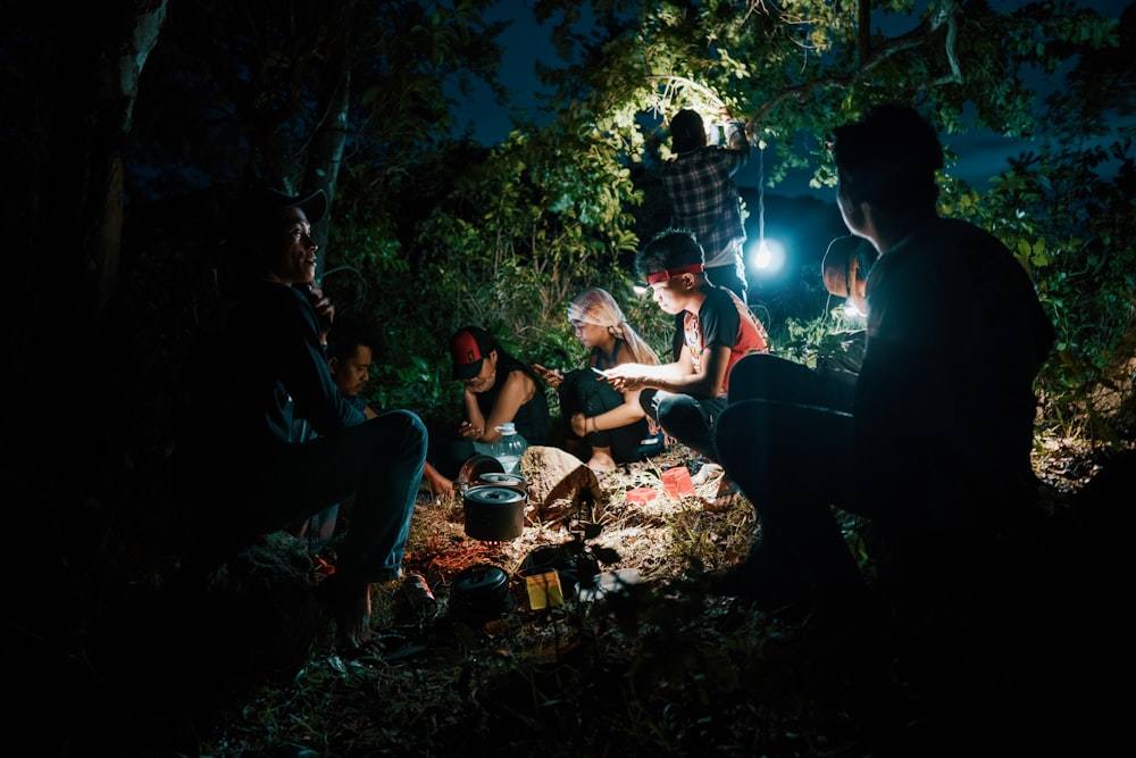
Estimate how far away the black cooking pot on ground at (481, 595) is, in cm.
295.3
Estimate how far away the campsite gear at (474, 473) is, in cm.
462.5
